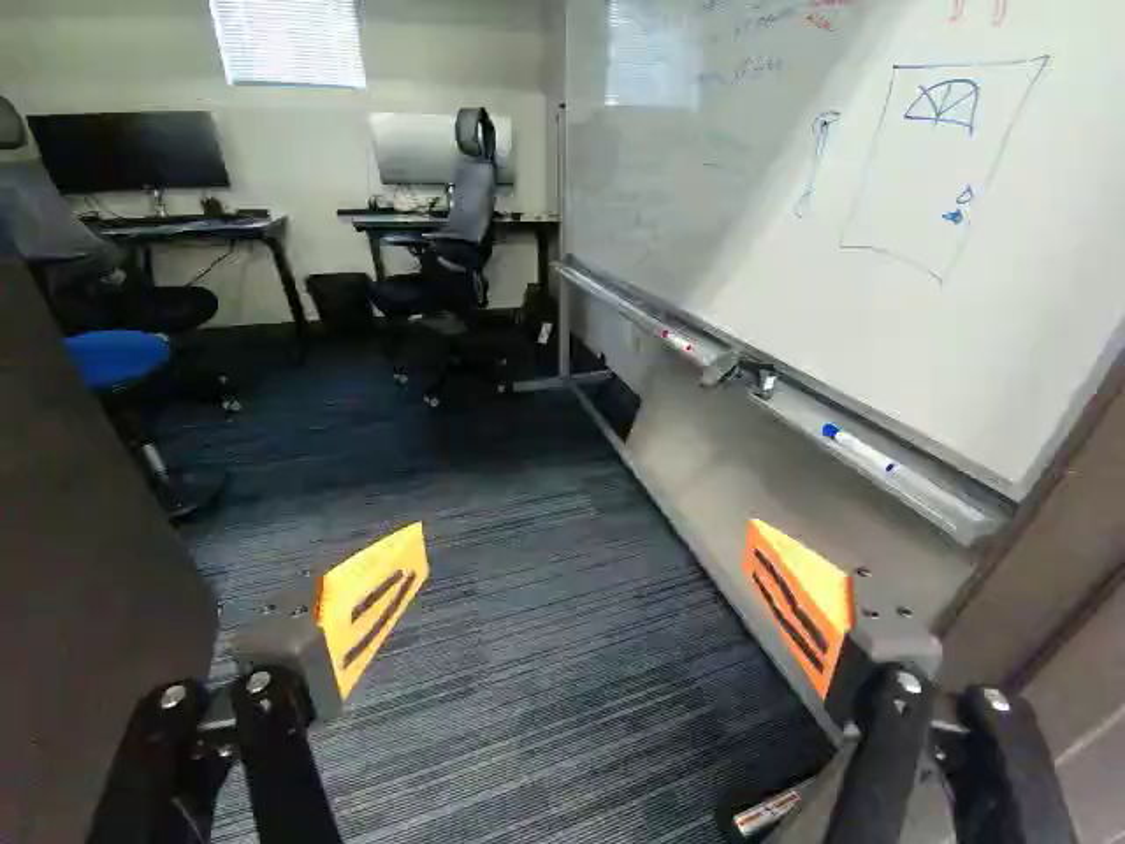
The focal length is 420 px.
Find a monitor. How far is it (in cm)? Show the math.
Position in the image: (127, 152)
Endpoints: (127, 113), (130, 190)
Size in the image = sqrt((130 - 127)**2 + (190 - 113)**2) = 77 px
True size ~ 36.8 cm
Distance from the camera = focal length * true size / size in the image = 420 * 36.8 / 77 = 200.7 cm
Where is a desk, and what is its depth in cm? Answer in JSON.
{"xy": [176, 227], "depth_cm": 211.8}
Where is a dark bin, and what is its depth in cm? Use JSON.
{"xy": [340, 301], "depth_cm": 269.8}
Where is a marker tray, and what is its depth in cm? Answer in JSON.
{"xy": [937, 503], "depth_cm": 52.9}
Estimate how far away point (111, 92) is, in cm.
202.1
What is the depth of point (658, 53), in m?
1.003
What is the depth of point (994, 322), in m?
0.478
